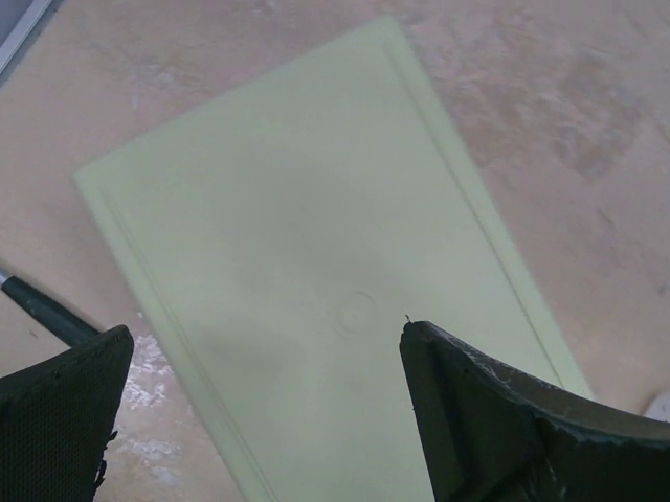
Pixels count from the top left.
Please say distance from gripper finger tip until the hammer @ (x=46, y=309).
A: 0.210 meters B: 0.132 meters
A: 0.210 meters
